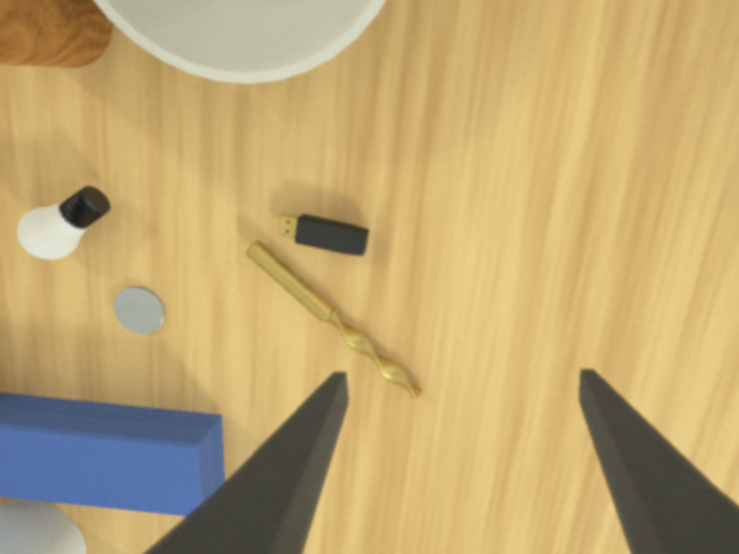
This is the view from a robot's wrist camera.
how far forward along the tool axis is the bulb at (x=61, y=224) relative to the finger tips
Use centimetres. 7.5 cm.
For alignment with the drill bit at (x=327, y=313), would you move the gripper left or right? Left.
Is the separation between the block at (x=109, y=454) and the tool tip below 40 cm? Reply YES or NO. YES.
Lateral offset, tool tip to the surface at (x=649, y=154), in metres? 0.066 m right.
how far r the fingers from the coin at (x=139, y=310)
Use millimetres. 156 mm.
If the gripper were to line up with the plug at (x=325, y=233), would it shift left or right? Left.
